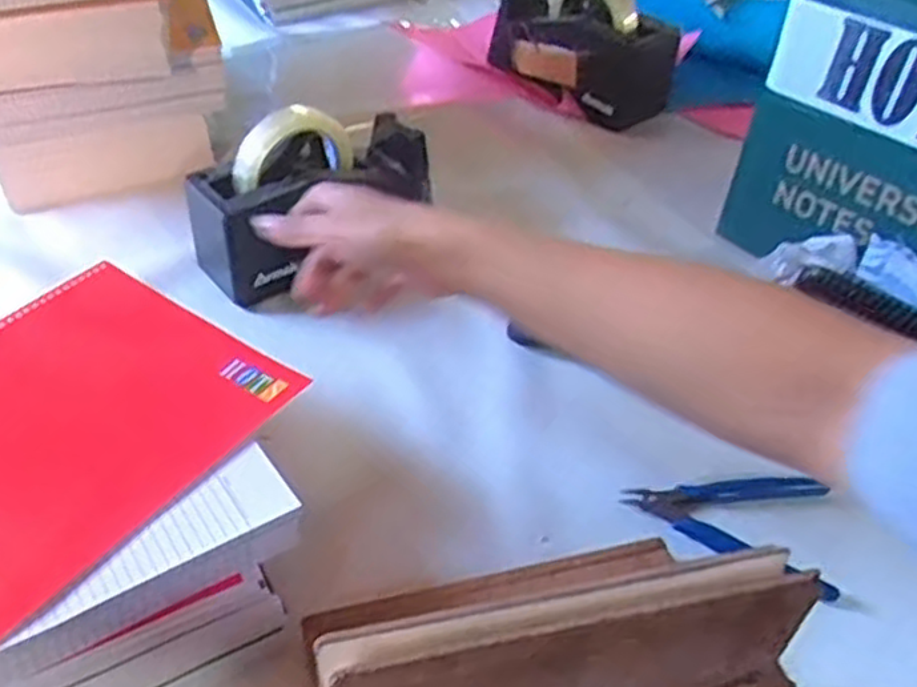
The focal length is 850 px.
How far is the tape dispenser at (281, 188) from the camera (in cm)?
68.9
